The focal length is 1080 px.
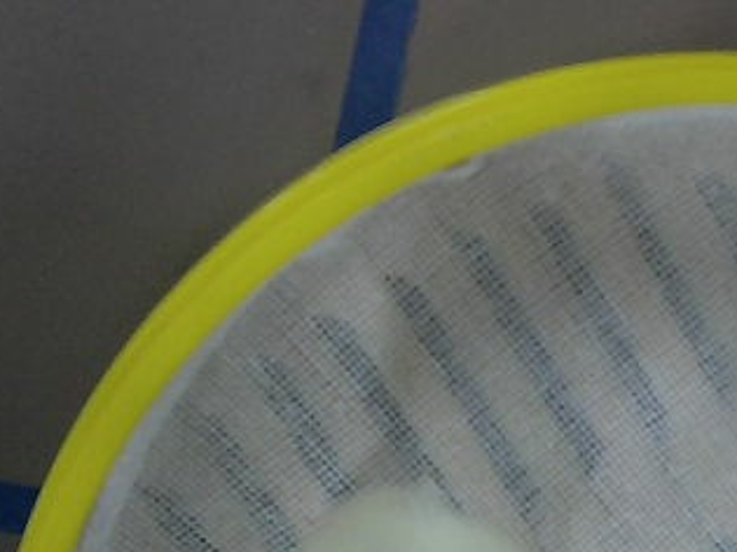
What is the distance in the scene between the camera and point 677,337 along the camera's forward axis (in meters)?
0.199

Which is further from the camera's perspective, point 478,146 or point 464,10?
point 464,10

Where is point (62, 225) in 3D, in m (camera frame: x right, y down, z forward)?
(-0.057, -0.009, 0.214)

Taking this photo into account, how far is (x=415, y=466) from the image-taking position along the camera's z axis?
0.623 ft

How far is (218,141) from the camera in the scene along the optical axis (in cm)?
21.2

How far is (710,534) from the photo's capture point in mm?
199

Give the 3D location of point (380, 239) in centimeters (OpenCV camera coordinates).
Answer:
(0.2, -0.6, 19.2)

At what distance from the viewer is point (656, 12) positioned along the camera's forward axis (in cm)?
21.1

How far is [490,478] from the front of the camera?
0.194 meters

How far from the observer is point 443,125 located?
18.0 centimetres

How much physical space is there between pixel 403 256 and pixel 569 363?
0.124 ft

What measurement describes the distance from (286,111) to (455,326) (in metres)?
0.054

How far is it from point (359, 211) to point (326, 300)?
0.052ft

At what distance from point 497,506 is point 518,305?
3.7 centimetres

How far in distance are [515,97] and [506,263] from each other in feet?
0.109

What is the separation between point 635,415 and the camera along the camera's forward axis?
0.654 feet

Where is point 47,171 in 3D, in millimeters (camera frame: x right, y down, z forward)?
(-59, -19, 212)

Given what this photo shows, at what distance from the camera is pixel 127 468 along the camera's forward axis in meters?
0.176

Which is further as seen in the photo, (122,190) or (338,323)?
(122,190)
